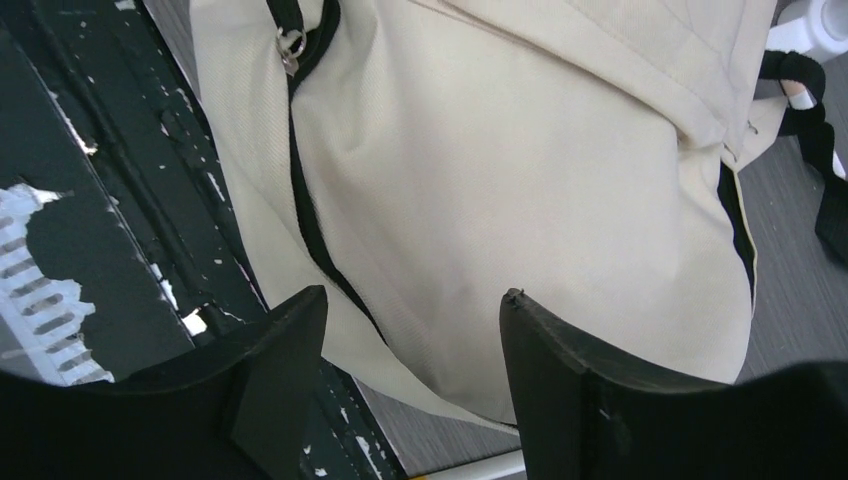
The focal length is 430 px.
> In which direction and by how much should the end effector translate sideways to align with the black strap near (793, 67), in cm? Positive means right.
27.2
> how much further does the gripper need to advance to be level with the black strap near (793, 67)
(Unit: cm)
21.2
